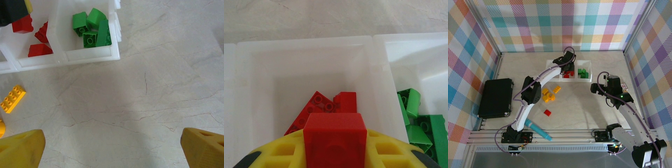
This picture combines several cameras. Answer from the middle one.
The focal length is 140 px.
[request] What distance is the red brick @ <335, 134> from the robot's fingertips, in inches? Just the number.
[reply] 0.8
